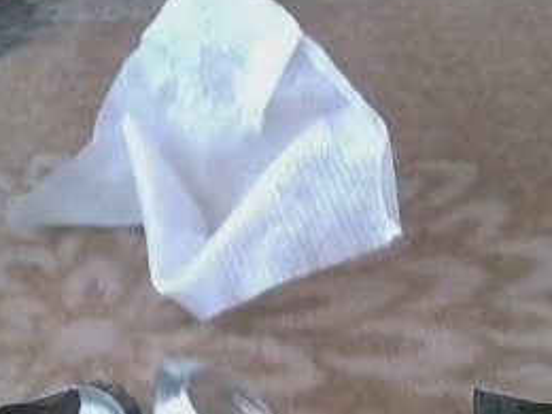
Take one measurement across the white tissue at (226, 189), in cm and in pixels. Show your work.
True size ≈ 13.0 cm
Opposite edges: (155, 288), (326, 53)
Apparent size = sqrt((326 - 155)^2 + (288 - 53)^2) = 291 px
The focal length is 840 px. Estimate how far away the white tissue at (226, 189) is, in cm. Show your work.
Depth = focal length * true size / apparent size = 840 * 13.0 / 291 = 37.5 cm
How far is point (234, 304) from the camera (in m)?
0.363
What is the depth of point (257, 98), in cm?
38.6
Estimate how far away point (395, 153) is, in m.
0.485
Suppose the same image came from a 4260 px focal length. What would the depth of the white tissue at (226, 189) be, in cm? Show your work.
Depth = focal length * true size / apparent size = 4260 * 13.0 / 291 = 190.3 cm
